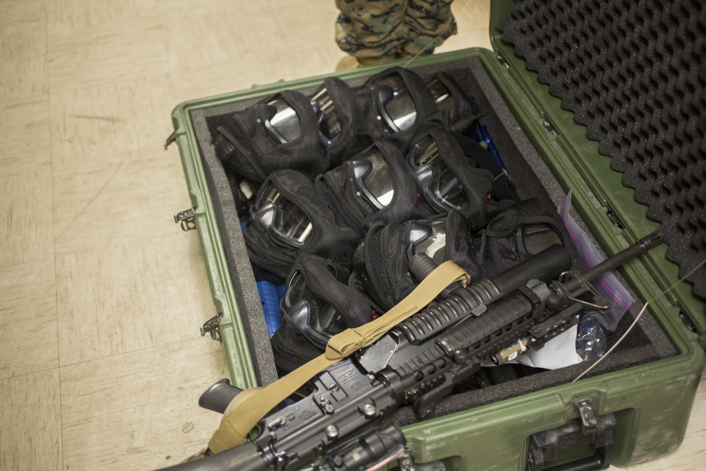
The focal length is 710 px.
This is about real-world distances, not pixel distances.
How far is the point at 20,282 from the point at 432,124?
4.28 feet

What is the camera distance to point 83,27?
2922 mm

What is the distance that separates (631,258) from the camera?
4.79 feet

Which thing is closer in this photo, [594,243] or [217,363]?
[594,243]

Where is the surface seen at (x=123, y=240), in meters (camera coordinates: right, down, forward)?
(-0.72, 0.02, 2.21)

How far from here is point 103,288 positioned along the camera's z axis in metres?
2.10

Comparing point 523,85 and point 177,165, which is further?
point 177,165

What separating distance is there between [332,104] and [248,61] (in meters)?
1.02

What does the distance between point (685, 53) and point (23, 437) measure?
177 centimetres

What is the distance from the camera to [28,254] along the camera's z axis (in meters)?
2.18

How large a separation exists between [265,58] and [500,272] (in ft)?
5.28

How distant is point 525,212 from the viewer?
159cm

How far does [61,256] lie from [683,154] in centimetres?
175

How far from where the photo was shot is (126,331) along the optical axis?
201 centimetres

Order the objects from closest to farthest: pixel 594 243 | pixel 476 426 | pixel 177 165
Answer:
pixel 476 426 → pixel 594 243 → pixel 177 165

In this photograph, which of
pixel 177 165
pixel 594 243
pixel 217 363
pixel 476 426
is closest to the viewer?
pixel 476 426

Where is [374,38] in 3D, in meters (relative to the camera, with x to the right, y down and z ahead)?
(0.07, -0.63, 2.26)

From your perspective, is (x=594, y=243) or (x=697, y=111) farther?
(x=594, y=243)

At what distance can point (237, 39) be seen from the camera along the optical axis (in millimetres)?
2838

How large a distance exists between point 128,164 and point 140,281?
1.67 feet

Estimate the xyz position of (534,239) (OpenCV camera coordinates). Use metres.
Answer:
(0.41, 0.01, 1.60)

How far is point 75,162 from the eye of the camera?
2.43 metres

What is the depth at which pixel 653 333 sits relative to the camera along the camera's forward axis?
1407mm
